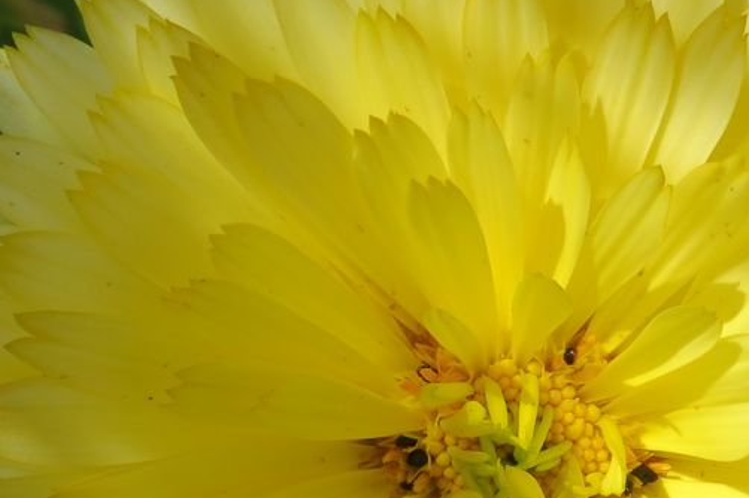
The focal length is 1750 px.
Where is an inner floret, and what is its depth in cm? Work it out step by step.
Pixel: (511, 455)
Opposite edges: (388, 470), (630, 437)
Size in pixels = √((630 - 388)² + (470 - 437)²) = 244 px
Physical size ≈ 1.4 cm
Depth = focal length × physical size / size in pixels = 1750 × 1.4 / 244 = 10.0 cm
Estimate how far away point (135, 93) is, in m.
0.094
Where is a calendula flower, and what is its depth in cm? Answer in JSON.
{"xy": [521, 425], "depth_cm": 10.0}
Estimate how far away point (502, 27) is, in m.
0.091
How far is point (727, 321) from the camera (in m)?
0.095
